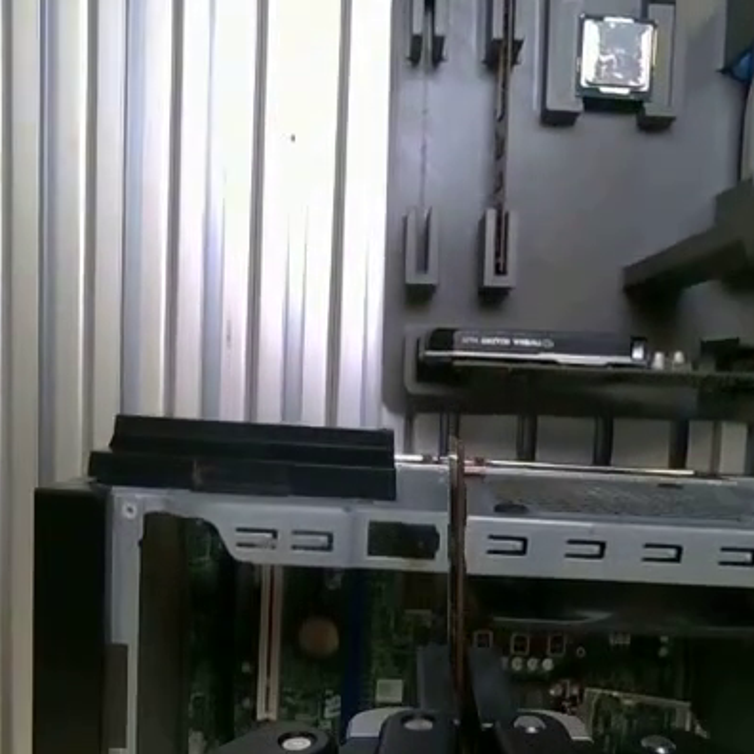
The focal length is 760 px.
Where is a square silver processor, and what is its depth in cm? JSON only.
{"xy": [615, 42], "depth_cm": 34.3}
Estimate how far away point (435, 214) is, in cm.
34.2
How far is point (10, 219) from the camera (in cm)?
35.8
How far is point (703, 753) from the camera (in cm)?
11.0
